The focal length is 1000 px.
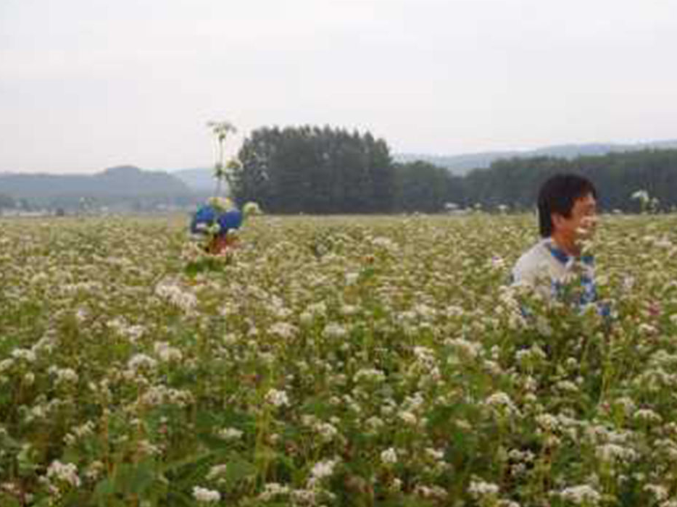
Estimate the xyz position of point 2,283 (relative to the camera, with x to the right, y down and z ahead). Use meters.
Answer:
(-2.39, 0.21, 7.12)

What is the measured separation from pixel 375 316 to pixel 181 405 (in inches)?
74.0

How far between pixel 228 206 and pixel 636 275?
3.50 metres

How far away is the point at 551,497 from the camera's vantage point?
3768 millimetres

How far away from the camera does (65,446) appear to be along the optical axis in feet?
14.5

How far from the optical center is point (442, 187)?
7243cm

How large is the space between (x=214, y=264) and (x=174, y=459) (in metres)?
1.63

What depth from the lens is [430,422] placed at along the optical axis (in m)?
4.34

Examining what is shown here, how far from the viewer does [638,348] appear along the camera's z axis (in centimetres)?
602

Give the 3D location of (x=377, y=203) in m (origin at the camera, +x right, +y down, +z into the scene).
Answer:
(2.72, -3.54, 70.43)

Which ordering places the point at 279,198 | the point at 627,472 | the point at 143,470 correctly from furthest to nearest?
1. the point at 279,198
2. the point at 627,472
3. the point at 143,470

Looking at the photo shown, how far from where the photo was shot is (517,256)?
13.1 meters

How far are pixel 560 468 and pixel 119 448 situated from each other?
6.00 feet

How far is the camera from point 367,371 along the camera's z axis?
14.8ft

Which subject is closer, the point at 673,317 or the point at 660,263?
the point at 673,317

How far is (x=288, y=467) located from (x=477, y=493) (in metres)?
0.88

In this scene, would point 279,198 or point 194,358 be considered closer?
point 194,358

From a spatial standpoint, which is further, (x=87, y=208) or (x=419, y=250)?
(x=87, y=208)

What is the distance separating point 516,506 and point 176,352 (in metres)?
1.62

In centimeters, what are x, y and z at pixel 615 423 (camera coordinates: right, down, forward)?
(121, 75, 440)

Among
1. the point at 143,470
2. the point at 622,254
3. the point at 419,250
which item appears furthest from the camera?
the point at 419,250

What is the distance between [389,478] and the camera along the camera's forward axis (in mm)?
3994

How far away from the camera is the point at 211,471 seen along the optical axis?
361 cm
